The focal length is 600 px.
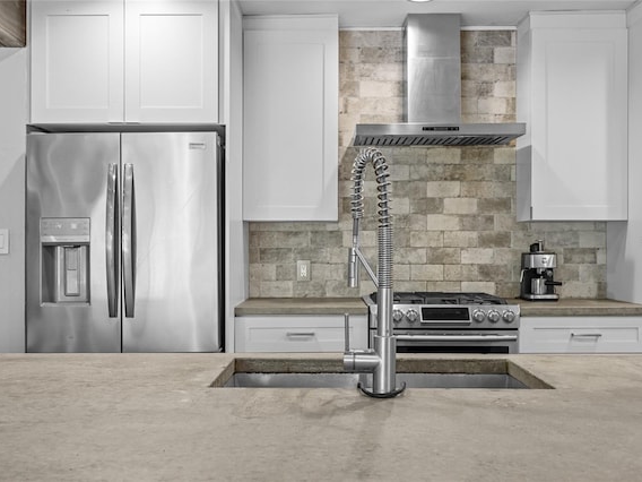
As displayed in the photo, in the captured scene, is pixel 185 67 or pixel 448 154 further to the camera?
pixel 448 154

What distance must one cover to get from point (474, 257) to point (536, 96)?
1049 mm

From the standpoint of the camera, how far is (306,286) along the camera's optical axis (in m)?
3.85

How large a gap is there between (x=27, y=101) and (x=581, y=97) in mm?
3104

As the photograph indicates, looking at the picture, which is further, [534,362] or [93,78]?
[93,78]

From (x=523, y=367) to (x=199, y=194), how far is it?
6.39 ft

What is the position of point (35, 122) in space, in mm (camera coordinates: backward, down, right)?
(-3156, -627, -1516)

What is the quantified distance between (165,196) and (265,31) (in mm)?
1251

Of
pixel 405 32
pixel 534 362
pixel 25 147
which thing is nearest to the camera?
pixel 534 362

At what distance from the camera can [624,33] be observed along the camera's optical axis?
350cm

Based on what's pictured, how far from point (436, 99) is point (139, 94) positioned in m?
1.71

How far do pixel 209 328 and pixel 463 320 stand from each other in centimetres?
133

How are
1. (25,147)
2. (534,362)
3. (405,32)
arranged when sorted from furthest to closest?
1. (405,32)
2. (25,147)
3. (534,362)

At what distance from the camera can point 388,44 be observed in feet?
12.6

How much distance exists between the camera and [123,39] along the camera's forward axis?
10.3ft

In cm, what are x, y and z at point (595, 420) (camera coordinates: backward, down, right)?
(-109, 33, 50)

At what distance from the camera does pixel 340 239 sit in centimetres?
385

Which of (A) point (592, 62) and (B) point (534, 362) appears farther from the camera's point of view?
(A) point (592, 62)

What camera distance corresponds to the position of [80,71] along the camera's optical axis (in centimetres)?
315

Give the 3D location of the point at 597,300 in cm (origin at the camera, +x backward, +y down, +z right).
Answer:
(-370, 37, 172)

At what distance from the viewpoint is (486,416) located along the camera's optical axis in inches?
43.9

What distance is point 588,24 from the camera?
11.5ft

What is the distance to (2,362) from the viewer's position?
1630 mm
